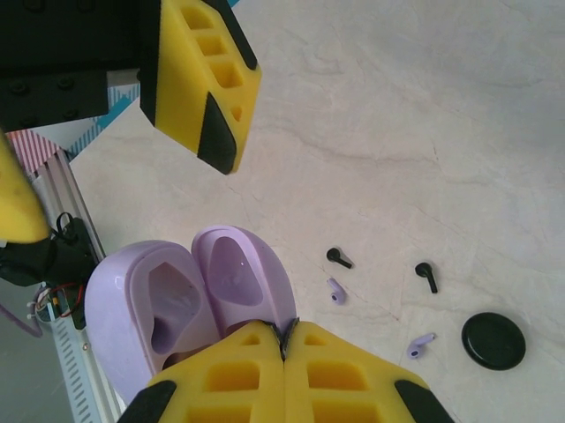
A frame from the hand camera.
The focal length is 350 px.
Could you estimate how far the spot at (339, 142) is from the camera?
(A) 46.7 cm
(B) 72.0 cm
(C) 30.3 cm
(A) 46.7 cm
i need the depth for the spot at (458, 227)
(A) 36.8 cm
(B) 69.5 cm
(A) 36.8 cm
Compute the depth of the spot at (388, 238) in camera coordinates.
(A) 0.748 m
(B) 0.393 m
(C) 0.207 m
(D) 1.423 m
(B) 0.393 m
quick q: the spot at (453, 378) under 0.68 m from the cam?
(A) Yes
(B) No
(A) Yes
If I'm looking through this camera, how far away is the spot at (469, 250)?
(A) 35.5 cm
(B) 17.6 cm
(A) 35.5 cm
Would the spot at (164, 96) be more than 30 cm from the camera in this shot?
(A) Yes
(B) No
(B) No
